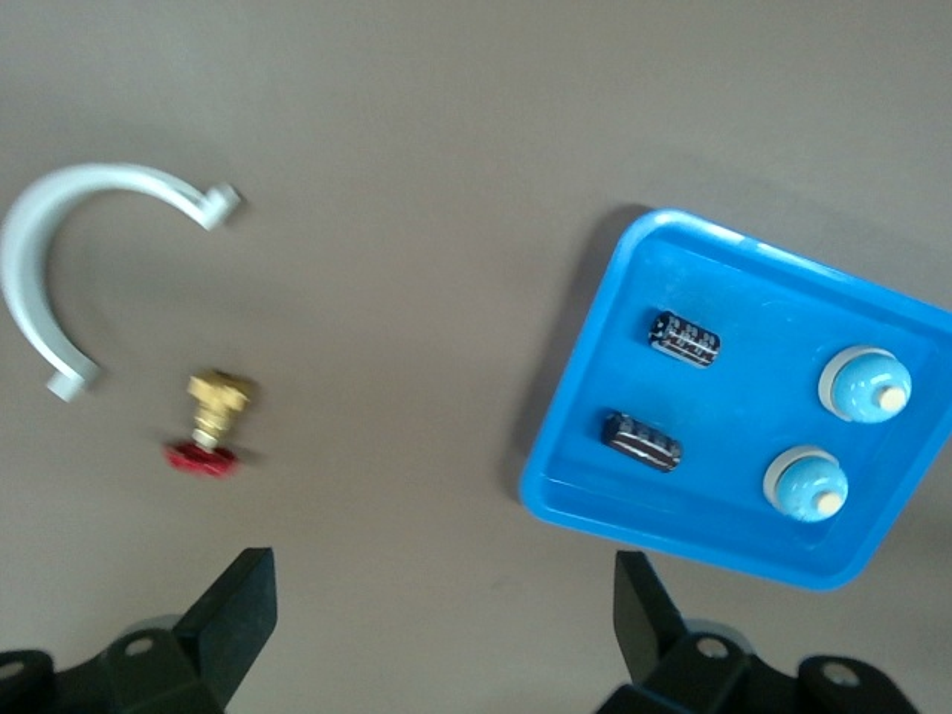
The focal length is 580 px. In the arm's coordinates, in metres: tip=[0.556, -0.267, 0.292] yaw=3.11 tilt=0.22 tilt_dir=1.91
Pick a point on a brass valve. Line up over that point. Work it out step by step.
Brass valve: at (208, 433)
Spot straight below the gripper: (435, 333)
Offset right in the picture ≈ -0.173 m
Offset up in the picture ≈ -0.063 m
Picture right, in the arm's axes = (cos(yaw), sin(yaw)) = (cos(3.11), sin(3.11)) = (-1.000, 0.032)
Picture up, in the arm's axes = (-sin(yaw), cos(yaw)) = (-0.032, -1.000)
Move = offset right * picture right + offset up * picture up = -0.173 * (-1.000, 0.032) + (-0.063) * (-0.032, -1.000) = (0.175, 0.057) m
Target = tip + move = (0.556, -0.267) + (0.175, 0.057) = (0.731, -0.210) m
Distance to move = sqrt(0.175^2 + 0.057^2) = 0.184 m
Lined up before moving (within 0.02 m)? 0.184 >= 0.02, so no
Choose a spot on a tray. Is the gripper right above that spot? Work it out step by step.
Tray: at (571, 475)
Spot straight below the gripper: (435, 333)
Offset right in the picture ≈ 0.110 m
Offset up in the picture ≈ -0.129 m
Picture right, in the arm's axes = (cos(yaw), sin(yaw)) = (cos(3.11), sin(3.11)) = (-1.000, 0.032)
Picture up, in the arm's axes = (-sin(yaw), cos(yaw)) = (-0.032, -1.000)
Move = offset right * picture right + offset up * picture up = 0.110 * (-1.000, 0.032) + (-0.129) * (-0.032, -1.000) = (-0.106, 0.133) m
Target = tip + move = (0.556, -0.267) + (-0.106, 0.133) = (0.450, -0.134) m
Distance to move = sqrt((-0.106)^2 + 0.133^2) = 0.170 m
Lined up (within 0.02 m)? 0.170 >= 0.02, so no
